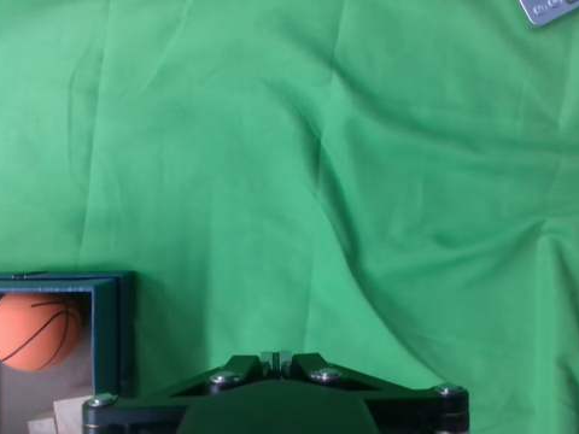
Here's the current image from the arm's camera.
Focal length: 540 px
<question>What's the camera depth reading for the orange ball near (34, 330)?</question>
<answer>Approximately 35.4 cm</answer>
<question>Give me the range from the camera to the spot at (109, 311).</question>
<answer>Approximately 36.1 cm</answer>
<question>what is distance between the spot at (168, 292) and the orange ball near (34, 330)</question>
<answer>Approximately 10.1 cm</answer>
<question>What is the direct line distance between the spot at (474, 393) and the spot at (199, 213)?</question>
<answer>Approximately 25.5 cm</answer>
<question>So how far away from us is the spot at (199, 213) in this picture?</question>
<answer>Approximately 42.5 cm</answer>
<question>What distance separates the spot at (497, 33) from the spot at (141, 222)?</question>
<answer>Approximately 31.4 cm</answer>
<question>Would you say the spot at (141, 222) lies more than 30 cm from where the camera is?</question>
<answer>Yes</answer>
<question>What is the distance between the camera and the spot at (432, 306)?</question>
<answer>Approximately 42.6 cm</answer>
